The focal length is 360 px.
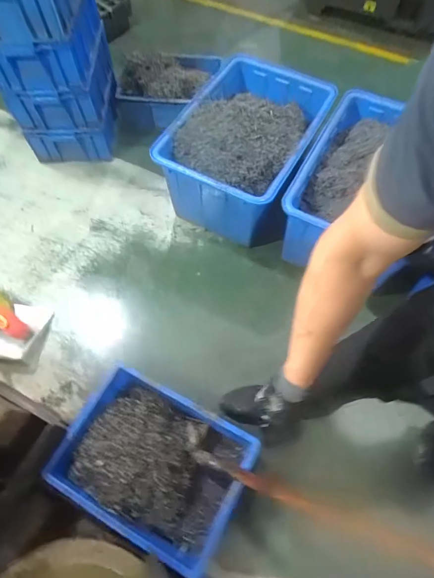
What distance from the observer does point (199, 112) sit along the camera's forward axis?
4.136 feet

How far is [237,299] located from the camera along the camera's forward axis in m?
1.42

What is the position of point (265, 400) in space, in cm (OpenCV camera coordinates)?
(7.8, 17.9, 57.8)

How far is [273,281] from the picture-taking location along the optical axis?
144.3 cm

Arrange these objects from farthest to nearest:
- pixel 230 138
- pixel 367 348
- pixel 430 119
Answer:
pixel 230 138 > pixel 367 348 > pixel 430 119

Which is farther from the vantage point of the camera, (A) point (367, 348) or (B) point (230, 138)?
(B) point (230, 138)

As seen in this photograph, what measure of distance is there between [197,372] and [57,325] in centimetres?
55.3

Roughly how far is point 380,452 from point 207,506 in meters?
0.55

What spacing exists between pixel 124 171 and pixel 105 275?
0.51 meters

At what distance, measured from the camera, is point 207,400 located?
47.36 inches

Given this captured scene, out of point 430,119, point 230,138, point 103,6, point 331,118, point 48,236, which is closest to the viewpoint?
point 430,119

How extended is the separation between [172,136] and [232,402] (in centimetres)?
91.0

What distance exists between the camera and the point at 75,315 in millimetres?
1353

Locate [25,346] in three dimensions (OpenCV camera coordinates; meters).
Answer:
(-0.658, 0.198, 1.236)

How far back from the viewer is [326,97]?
1.37 m

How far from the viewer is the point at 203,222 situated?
58.28 inches

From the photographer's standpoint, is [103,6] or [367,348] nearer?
[367,348]

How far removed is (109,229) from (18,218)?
15.89 inches

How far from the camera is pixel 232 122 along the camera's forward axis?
1226mm

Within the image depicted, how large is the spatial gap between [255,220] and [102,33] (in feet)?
3.38

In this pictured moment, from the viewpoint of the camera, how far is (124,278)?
4.631 ft

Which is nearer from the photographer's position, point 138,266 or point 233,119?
point 233,119

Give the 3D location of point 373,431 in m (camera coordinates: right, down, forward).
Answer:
(0.496, 0.450, 1.140)
